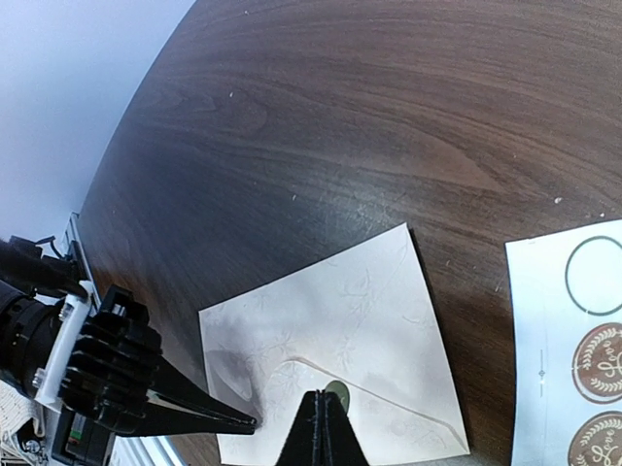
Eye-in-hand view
Of point (196,170) and point (274,267), the shallower in depth is point (274,267).
The camera is separated from point (233,154) by 26 cm.
Measured from the camera, point (512,228) is 13 cm away.
The range from the camera to point (76,67) is 45 cm.
Measured from the camera, point (382,145) is 18 cm away.
The distance separating point (218,454) and point (233,154) is roughly 23 cm.
